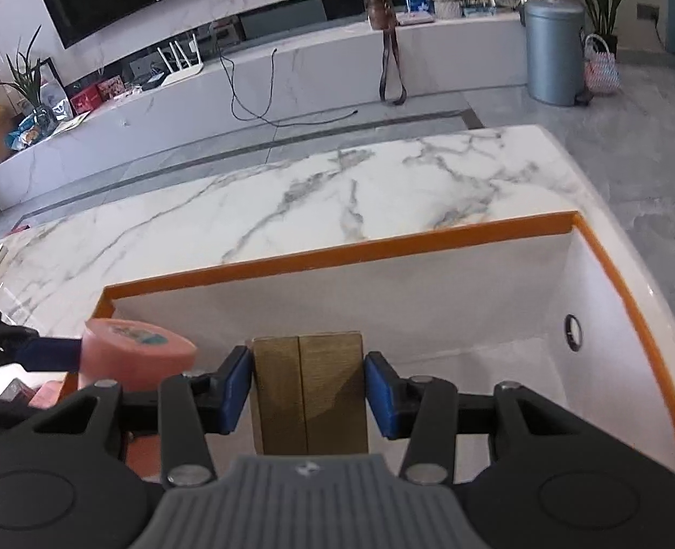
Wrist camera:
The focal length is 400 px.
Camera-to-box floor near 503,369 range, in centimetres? 26.6
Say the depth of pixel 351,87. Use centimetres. 157.0
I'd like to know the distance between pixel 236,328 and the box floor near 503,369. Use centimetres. 18.8
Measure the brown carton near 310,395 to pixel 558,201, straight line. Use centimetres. 35.9
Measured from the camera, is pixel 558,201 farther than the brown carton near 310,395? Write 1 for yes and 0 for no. 1
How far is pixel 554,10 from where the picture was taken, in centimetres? 107.6
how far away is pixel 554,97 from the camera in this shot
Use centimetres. 132.8
